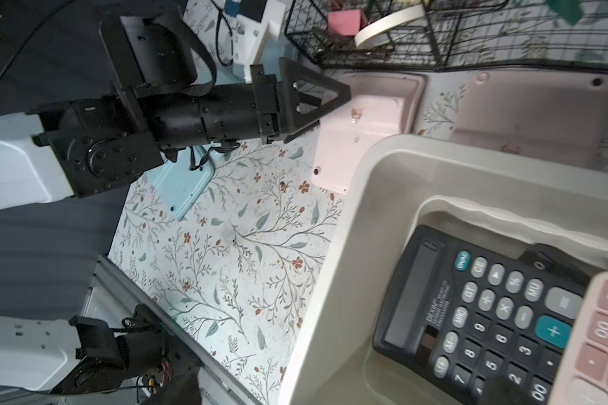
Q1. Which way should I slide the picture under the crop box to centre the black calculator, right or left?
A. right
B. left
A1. B. left

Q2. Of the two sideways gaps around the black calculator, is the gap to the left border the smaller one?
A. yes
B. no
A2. B. no

